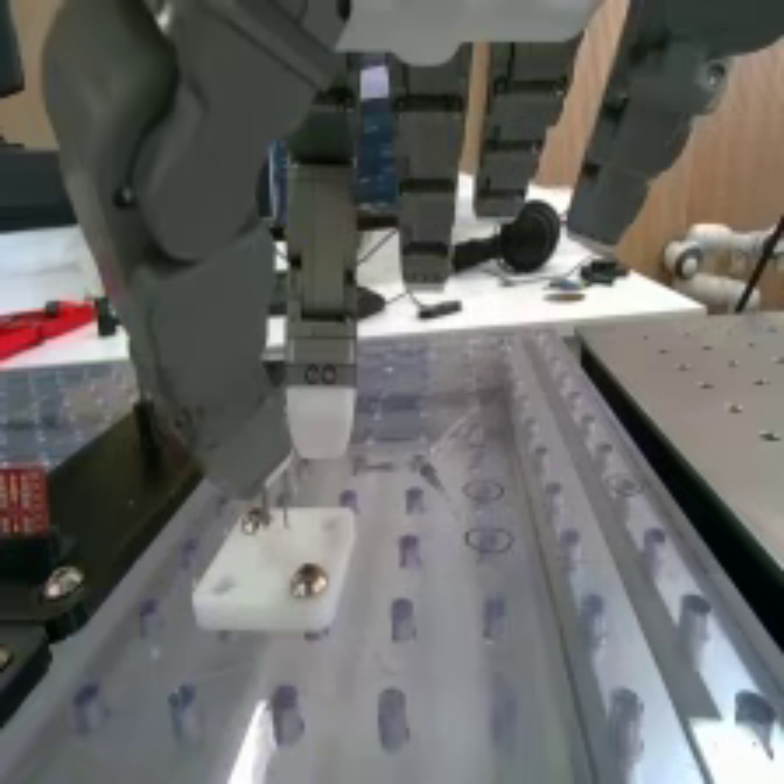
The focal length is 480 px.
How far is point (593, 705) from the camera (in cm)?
10.1
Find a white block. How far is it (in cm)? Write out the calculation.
Pixel: (253, 586)
Edges: (208, 570), (348, 570)
Span in the image = 348 - 208 = 140 px
Actual span ~ 4.1 cm
Depth = focal length * actual span / span in the image = 480 * 4.1 / 140 = 14.1 cm
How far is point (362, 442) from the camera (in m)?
0.218
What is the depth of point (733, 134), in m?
2.296
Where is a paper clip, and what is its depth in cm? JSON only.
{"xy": [285, 488], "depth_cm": 18.8}
